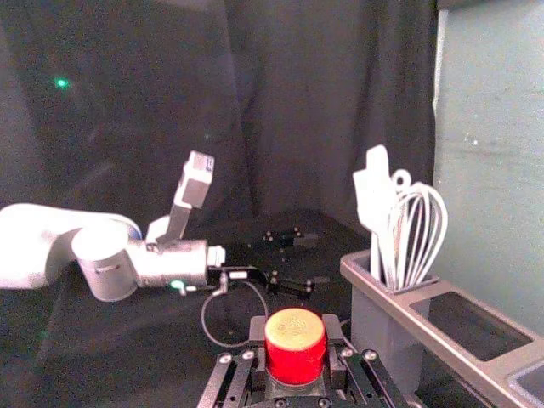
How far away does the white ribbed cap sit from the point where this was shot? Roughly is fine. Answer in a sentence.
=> This photo doesn't show any white ribbed cap.
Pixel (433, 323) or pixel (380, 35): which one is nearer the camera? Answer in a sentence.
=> Pixel (433, 323) is closer.
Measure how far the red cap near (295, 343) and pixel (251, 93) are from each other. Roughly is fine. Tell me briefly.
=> Around 730 millimeters, point to point.
